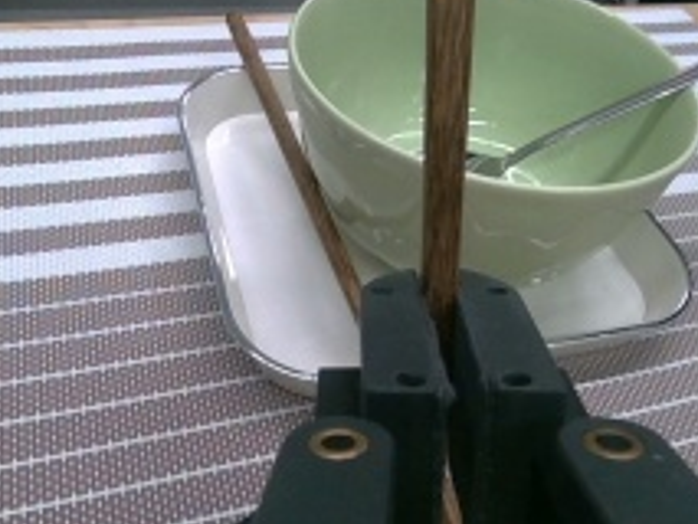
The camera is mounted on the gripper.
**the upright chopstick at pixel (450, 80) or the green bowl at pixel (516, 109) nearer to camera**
In this photo, of the upright chopstick at pixel (450, 80) and the green bowl at pixel (516, 109), the one closer to the camera is the upright chopstick.

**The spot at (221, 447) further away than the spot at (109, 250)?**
Nope

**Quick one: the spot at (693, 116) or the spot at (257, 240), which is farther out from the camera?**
Depth comparison of the spot at (257, 240) and the spot at (693, 116): the farther is the spot at (257, 240).

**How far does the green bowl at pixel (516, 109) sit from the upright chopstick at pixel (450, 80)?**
The straight-line distance between the upright chopstick at pixel (450, 80) and the green bowl at pixel (516, 109) is 182 millimetres.

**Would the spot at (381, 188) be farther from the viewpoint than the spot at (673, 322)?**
Nope

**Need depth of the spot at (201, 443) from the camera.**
The estimated depth of the spot at (201, 443) from the camera is 187 millimetres.

